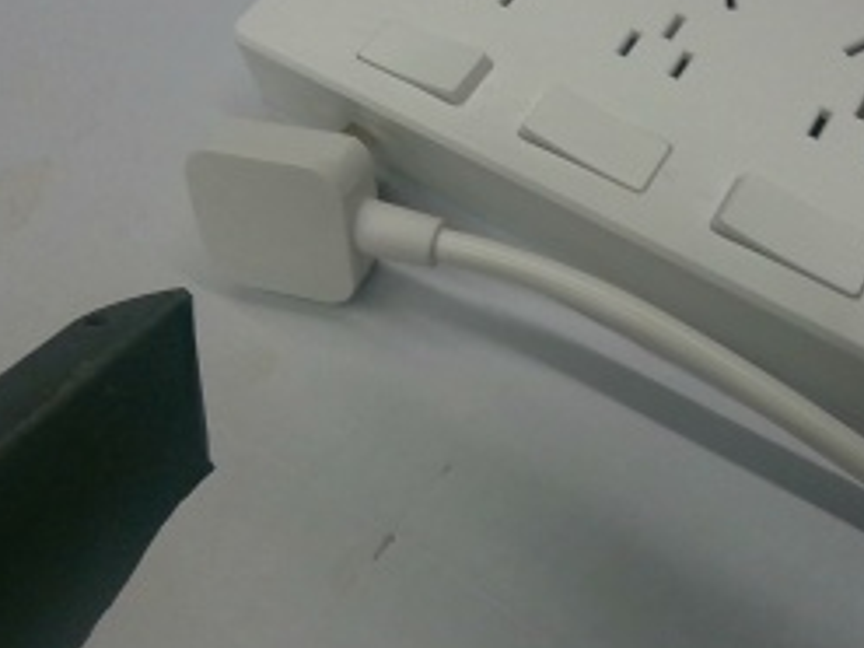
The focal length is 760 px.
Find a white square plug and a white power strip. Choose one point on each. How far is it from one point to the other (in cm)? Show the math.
White square plug: pixel (281, 208), depth ≈ 15.3 cm
White power strip: pixel (736, 92), depth ≈ 15.9 cm
Difference in the image plane ≈ 9.6 cm
Depth difference = 15.9 - 15.3 = 0.6 cm
Distance = sqrt(difference in the image plane^2 + depth difference^2) = sqrt(9.6^2 + 0.6^2) = 9.6 cm
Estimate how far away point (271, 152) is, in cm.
15.0
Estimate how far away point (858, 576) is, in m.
0.138
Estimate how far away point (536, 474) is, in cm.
15.2
